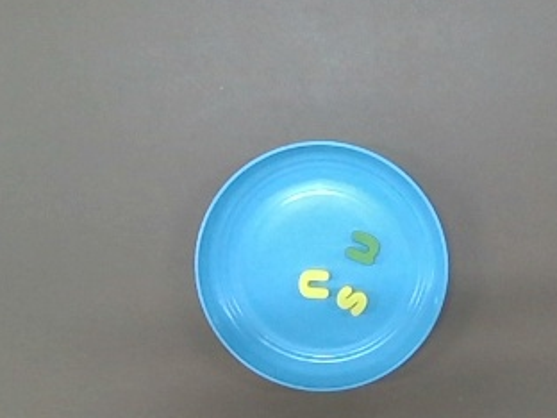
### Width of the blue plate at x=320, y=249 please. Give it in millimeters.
approx. 197 millimeters

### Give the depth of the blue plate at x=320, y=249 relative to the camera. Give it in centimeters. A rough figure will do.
approx. 56 centimeters

